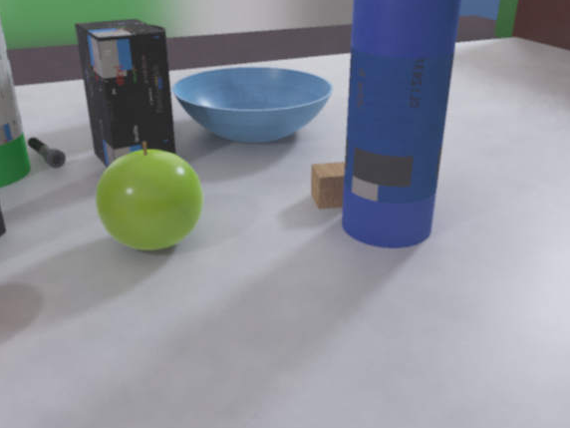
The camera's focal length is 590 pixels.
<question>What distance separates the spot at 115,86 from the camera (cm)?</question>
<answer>About 53.4 centimeters.</answer>
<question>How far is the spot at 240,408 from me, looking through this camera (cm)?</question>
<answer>About 31.7 centimeters.</answer>
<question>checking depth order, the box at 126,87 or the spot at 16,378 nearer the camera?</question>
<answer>The spot at 16,378.</answer>
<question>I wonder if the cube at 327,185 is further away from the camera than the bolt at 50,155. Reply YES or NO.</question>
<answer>NO.</answer>
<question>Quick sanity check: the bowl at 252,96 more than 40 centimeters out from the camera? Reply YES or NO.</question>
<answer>YES.</answer>
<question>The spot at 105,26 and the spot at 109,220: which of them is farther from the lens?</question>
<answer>The spot at 105,26.</answer>
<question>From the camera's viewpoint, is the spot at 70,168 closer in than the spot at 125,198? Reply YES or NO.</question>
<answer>NO.</answer>
